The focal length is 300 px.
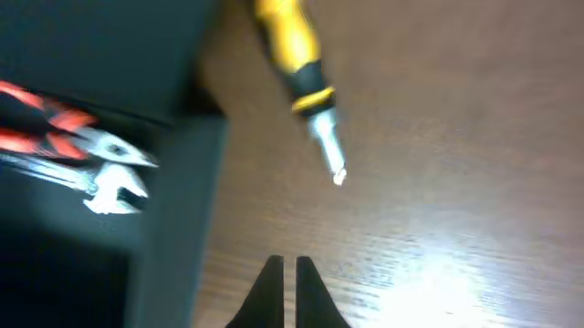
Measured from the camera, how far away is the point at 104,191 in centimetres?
20.9

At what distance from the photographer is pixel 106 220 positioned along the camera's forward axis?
22.6 centimetres

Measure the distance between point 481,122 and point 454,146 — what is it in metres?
0.021

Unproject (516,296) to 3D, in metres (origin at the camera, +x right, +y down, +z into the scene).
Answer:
(0.157, 0.093, 0.203)

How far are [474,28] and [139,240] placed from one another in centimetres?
27.2

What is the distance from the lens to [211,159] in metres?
0.205

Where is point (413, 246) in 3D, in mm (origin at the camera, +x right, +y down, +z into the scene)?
(86, 58, 204)

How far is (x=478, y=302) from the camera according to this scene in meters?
0.207

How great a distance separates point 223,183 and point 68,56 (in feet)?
0.374

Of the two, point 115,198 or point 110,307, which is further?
point 110,307

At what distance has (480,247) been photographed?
0.199 metres

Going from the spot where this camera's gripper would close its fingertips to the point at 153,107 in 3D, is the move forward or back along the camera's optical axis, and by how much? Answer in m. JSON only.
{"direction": "forward", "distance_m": 0.027}

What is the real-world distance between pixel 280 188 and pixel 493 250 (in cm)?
15.0

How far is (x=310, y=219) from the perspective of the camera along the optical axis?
20.9cm

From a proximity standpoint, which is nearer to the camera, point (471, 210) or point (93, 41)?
point (93, 41)

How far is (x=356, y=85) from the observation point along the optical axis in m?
0.188

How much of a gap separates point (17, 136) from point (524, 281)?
366 millimetres

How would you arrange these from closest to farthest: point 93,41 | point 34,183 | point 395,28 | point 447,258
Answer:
point 93,41, point 395,28, point 447,258, point 34,183

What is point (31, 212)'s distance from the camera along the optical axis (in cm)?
23.2

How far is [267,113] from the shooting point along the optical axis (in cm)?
19.8

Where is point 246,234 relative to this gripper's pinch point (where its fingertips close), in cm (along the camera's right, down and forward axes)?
(-3.1, 1.8, 12.2)

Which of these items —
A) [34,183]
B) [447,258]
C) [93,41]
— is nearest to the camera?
[93,41]

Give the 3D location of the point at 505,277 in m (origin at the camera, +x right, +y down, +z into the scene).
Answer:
(0.148, 0.079, 0.201)

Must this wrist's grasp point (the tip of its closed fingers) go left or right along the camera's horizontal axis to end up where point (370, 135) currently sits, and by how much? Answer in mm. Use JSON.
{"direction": "right", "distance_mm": 53}

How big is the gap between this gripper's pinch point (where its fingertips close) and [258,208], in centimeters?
11.9

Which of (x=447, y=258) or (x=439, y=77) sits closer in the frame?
(x=439, y=77)

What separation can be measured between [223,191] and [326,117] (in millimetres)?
89
